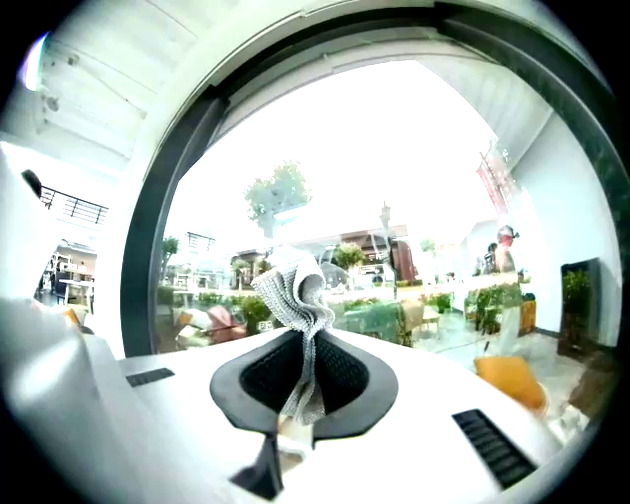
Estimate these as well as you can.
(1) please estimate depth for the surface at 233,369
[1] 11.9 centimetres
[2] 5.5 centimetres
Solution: 2
